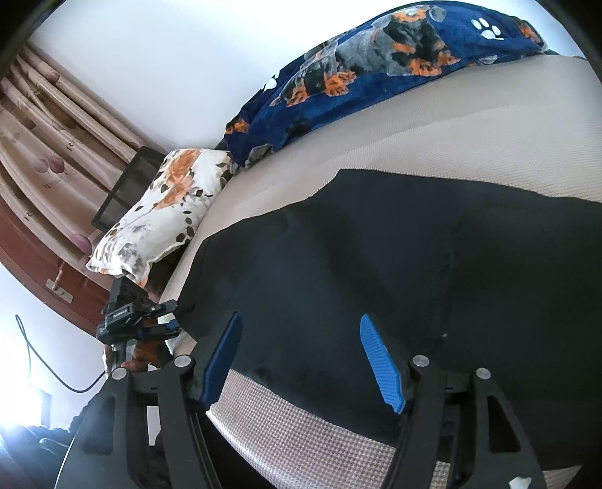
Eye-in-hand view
Q: In the actual world, the floral pillow seen at (162, 211) is how far from the blue dog-print blanket seen at (376, 68), in millimetres?
A: 697
Q: Tell me if the floral pillow seen at (162, 211) is farther away than the pants seen at (395, 263). True or false?
A: True.
Q: Between point (401, 368) and the blue dog-print blanket seen at (376, 68), what's closest to the camera?
A: point (401, 368)
Q: Check which of point (460, 365) and point (185, 177) is farther from the camera.
A: point (185, 177)
Q: Work out how far point (123, 322) is from the camera's viewpoint. [millimetres]
A: 263
Q: Is point (495, 229) or is point (170, 238) the farther one from the camera?
A: point (170, 238)
Q: Check whether the distance from the camera to point (402, 283) is below 60 mm. True or false?
A: False.
Q: What's the distance between the pants seen at (395, 263) and point (460, 365), in millimetres?
A: 87
